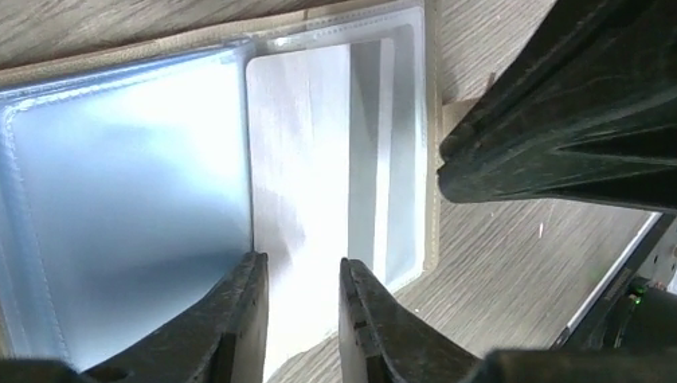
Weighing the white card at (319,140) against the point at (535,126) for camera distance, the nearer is the point at (535,126).
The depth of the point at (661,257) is 440 millimeters.
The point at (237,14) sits 140 millimeters from the camera.
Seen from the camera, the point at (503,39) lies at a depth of 226 millimeters.
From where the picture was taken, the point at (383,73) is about 179 millimeters away.
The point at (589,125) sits 117 millimeters from the camera.
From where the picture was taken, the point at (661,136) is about 127 millimeters away.
